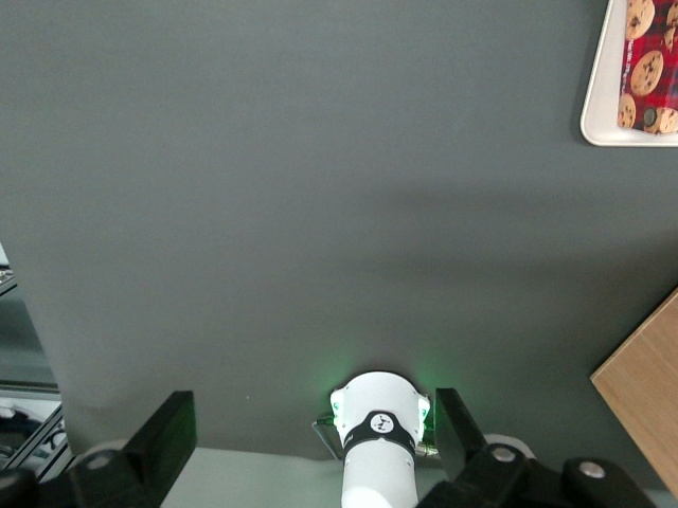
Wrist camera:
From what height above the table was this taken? The lens's height over the table is 59.1 cm.
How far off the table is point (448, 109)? Measured up from the table, point (448, 109) is at 0.0 cm.
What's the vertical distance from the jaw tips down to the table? To bring its tips level with the table, the hand must descend 47.0 cm.
